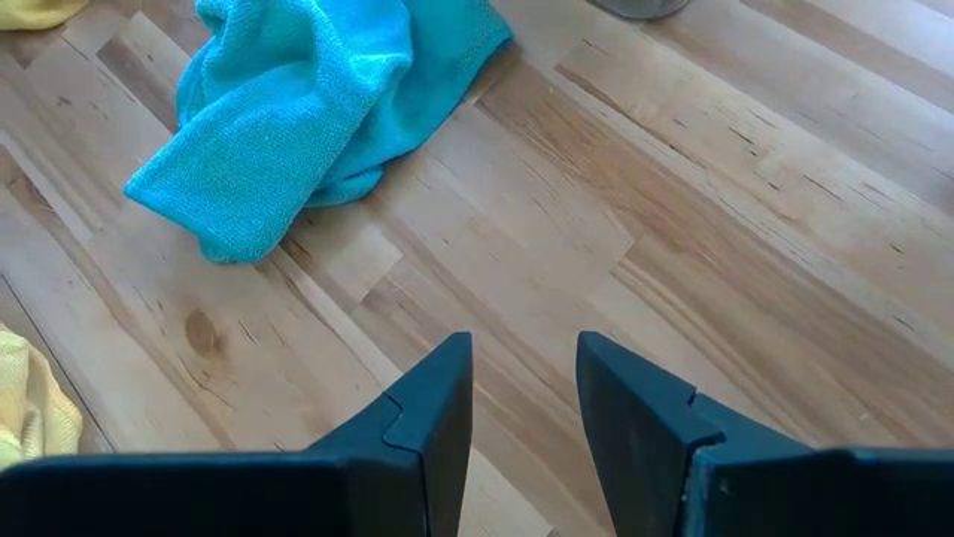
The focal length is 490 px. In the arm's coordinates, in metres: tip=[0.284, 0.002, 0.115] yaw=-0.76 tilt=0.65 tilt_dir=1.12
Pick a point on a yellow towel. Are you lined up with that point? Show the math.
Yellow towel: pixel (40, 419)
Where the gripper would land if lowered straight down: (569, 376)
Offset right in the image ≈ -0.281 m
Offset up in the image ≈ -0.024 m
Image right, in the arm's axes = (cos(yaw), sin(yaw)) = (cos(-0.76), sin(-0.76)) = (0.725, -0.689)
Image up, in the arm's axes = (-sin(yaw), cos(yaw)) = (0.689, 0.725)
Move = offset right × image right + offset up × image up = -0.281 × (0.725, -0.689) + (-0.024) × (0.689, 0.725) = (-0.220, 0.176) m
Target = tip + move = (0.284, 0.002) + (-0.220, 0.176) = (0.064, 0.178) m
Length of the move = √((-0.220)² + 0.176²) = 0.282 m
Lined up (within 0.02 m)? 0.282 ≥ 0.02, so no
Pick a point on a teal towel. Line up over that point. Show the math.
Teal towel: pixel (325, 81)
Where the gripper would land if lowered straight down: (569, 376)
Offset right in the image ≈ -0.109 m
Offset up in the image ≈ 0.138 m
Image right, in the arm's axes = (cos(yaw), sin(yaw)) = (cos(-0.76), sin(-0.76)) = (0.725, -0.689)
Image up, in the arm's axes = (-sin(yaw), cos(yaw)) = (0.689, 0.725)
Move = offset right × image right + offset up × image up = -0.109 × (0.725, -0.689) + 0.138 × (0.689, 0.725) = (0.016, 0.175) m
Target = tip + move = (0.284, 0.002) + (0.016, 0.175) = (0.300, 0.177) m
Length of the move = √(0.016² + 0.175²) = 0.176 m
Already lined up (within 0.02 m)? 0.176 ≥ 0.02, so no
